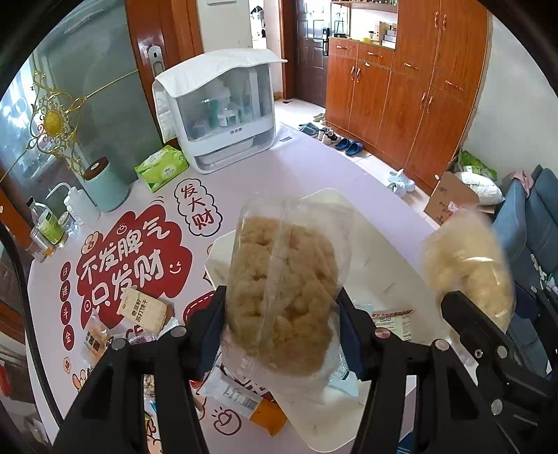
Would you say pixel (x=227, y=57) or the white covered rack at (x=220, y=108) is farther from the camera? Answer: white covered rack at (x=220, y=108)
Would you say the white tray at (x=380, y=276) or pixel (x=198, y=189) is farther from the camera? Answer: pixel (x=198, y=189)
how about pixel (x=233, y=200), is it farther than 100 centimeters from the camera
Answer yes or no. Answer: No.
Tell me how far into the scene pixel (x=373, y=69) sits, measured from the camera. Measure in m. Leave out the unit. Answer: 1.226
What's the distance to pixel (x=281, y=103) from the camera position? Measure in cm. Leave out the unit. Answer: 269.6
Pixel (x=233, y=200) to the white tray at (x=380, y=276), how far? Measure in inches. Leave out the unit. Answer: 13.4
